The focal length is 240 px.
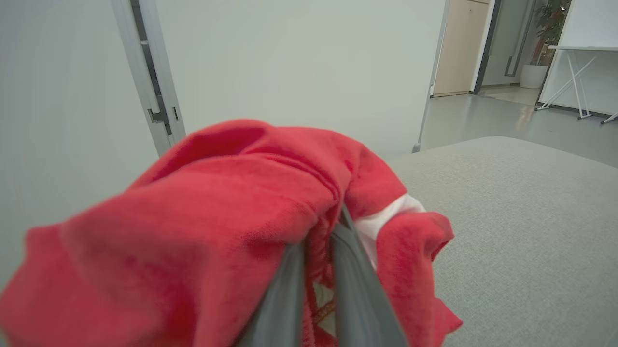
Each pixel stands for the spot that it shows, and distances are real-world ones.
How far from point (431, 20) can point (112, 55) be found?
1.025 meters

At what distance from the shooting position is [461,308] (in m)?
0.259

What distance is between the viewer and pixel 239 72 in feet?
2.160

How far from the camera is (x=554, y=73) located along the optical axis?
8.427 feet

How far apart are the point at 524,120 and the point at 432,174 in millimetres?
2753

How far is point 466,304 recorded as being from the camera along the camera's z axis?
263 millimetres

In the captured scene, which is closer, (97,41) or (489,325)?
(489,325)

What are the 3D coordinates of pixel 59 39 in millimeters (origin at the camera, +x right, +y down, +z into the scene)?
(-532, -287, 472)

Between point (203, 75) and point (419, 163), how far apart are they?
60.1 centimetres

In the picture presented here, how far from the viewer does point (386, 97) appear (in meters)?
0.927

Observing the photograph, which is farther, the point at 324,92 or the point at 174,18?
the point at 324,92

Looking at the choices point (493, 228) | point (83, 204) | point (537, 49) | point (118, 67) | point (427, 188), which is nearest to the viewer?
point (493, 228)

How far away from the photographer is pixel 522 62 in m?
3.603

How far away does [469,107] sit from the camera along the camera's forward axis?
9.353 feet

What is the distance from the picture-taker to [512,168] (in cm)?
53.6

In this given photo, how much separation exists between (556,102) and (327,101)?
3.448 metres

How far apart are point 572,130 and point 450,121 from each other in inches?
42.51

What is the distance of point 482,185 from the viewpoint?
1.560ft

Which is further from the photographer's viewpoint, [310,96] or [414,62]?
[414,62]

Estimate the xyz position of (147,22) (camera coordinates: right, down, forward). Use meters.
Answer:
(-0.372, -0.350, 0.530)

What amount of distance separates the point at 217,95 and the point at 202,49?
11.8 centimetres

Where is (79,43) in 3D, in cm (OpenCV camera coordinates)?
(-50.1, -28.5, 49.0)

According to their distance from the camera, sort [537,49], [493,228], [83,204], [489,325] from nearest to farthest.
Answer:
[489,325], [493,228], [83,204], [537,49]
